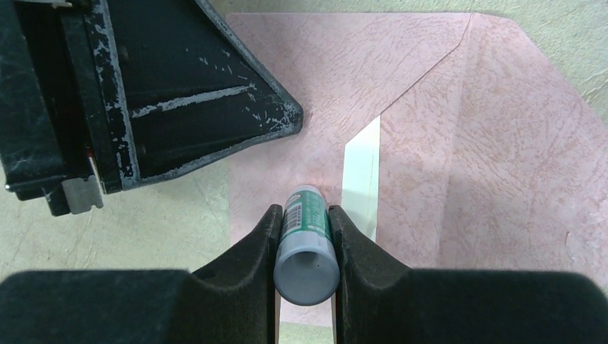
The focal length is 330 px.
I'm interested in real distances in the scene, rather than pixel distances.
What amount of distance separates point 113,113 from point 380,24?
0.114m

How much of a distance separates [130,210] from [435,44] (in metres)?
0.183

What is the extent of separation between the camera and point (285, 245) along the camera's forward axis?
0.347ft

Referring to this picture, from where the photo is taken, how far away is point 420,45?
0.145 meters

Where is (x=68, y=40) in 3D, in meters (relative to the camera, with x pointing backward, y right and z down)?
(-0.075, -0.054, -0.030)

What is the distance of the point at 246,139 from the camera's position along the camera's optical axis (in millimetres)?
133

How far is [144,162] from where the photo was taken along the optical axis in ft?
0.335

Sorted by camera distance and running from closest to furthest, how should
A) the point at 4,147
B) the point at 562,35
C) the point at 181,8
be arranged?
the point at 4,147 < the point at 181,8 < the point at 562,35

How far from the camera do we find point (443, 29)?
0.142 m

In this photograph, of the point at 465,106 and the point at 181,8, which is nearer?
the point at 181,8

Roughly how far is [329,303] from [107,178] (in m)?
0.135

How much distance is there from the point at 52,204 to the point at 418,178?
14.0 cm

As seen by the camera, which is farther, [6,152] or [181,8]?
[181,8]

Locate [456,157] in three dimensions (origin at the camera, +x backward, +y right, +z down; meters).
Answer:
(-0.152, 0.072, -0.007)

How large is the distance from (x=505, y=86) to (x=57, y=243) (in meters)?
0.265

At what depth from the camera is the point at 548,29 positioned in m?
0.136

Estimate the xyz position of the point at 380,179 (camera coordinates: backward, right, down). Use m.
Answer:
(-0.160, 0.038, 0.004)

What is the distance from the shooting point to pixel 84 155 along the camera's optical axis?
0.276ft

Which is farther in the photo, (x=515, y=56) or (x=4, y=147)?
(x=515, y=56)

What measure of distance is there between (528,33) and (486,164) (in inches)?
2.30

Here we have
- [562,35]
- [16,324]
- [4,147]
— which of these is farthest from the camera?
[562,35]

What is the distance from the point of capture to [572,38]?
0.135 meters

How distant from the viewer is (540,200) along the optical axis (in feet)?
0.497
